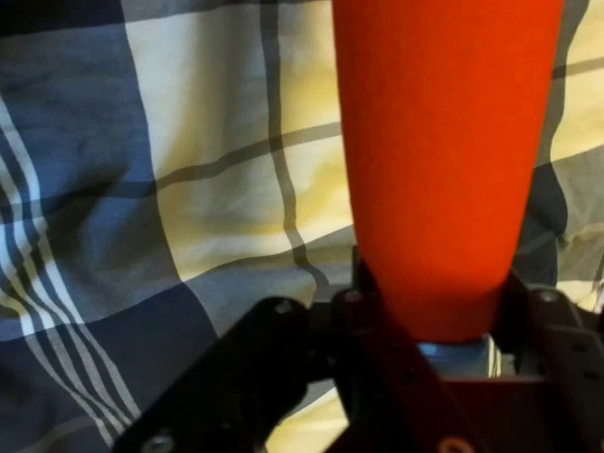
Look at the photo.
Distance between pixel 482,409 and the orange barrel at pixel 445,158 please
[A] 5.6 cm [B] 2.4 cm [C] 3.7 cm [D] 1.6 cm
A

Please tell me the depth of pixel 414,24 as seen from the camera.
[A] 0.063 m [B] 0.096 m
B

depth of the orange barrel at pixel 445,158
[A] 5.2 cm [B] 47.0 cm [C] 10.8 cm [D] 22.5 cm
C

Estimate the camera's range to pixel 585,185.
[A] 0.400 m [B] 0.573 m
A

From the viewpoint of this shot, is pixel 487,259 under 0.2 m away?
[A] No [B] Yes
B

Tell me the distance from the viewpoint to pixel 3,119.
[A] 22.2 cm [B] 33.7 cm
A

